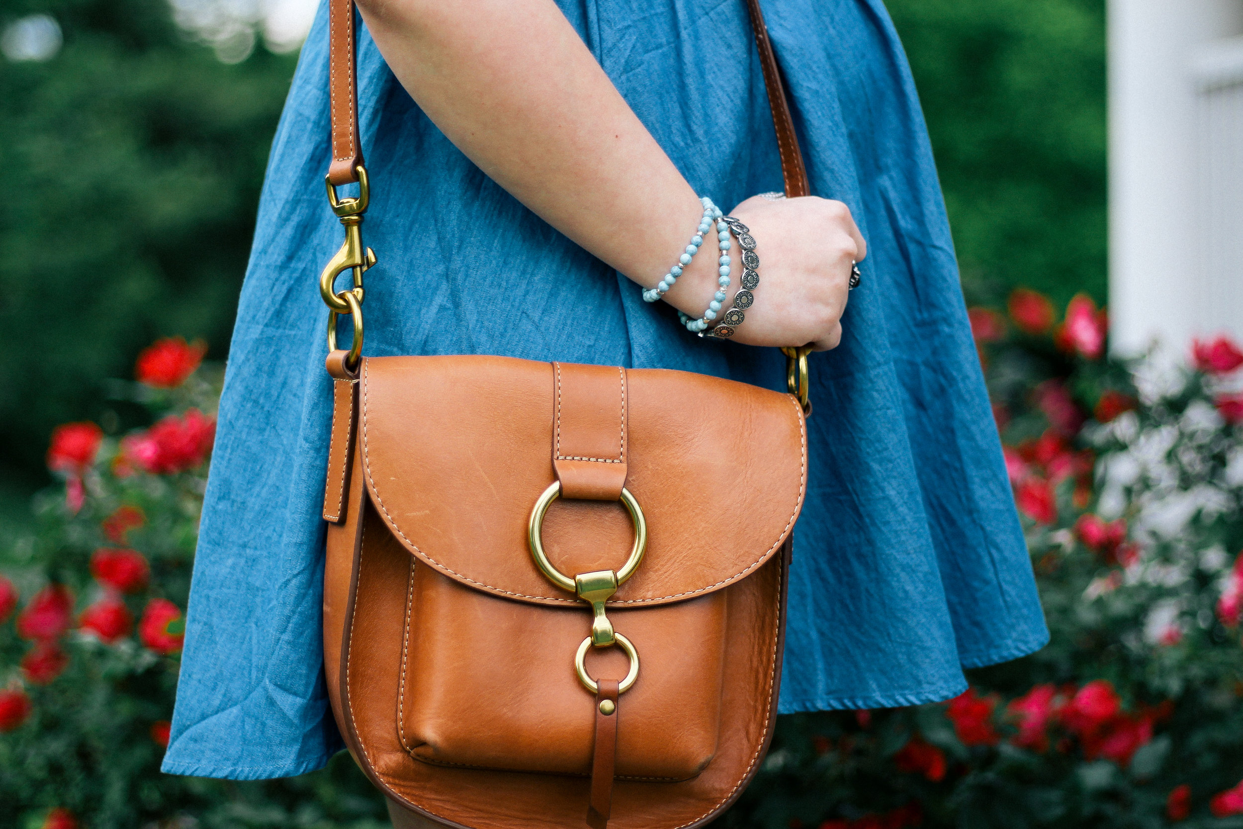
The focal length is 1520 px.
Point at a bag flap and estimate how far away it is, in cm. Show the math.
Position in the image: (503, 464)
Edge pixels: (366, 456), (802, 497)
Size in pixels = sqrt((802 - 366)^2 + (497 - 456)^2) = 438 px
Physical size: about 22.4 cm
Depth = focal length * physical size / size in pixels = 1520 * 22.4 / 438 = 77.7 cm
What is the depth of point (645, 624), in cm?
77.7
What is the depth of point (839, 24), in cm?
93.8
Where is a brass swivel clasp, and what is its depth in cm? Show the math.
Position in the image: (347, 261)
Edge pixels: (347, 363), (359, 164)
Size in pixels = sqrt((359 - 347)^2 + (363 - 164)^2) = 199 px
Physical size: about 10.2 cm
Depth = focal length * physical size / size in pixels = 1520 * 10.2 / 199 = 77.9 cm
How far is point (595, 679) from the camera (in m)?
0.76
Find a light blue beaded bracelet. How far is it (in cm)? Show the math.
Position in the image: (720, 279)
Edge pixels: (700, 331), (722, 214)
Size in pixels = sqrt((722 - 700)^2 + (331 - 214)^2) = 119 px
Physical size: about 6.4 cm
Depth = focal length * physical size / size in pixels = 1520 * 6.4 / 119 = 81.7 cm
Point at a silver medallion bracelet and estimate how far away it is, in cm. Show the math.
Position in the image: (747, 282)
Edge pixels: (727, 338), (749, 228)
Size in pixels = sqrt((749 - 727)^2 + (338 - 228)^2) = 112 px
Physical size: about 6.0 cm
Depth = focal length * physical size / size in pixels = 1520 * 6.0 / 112 = 81.4 cm
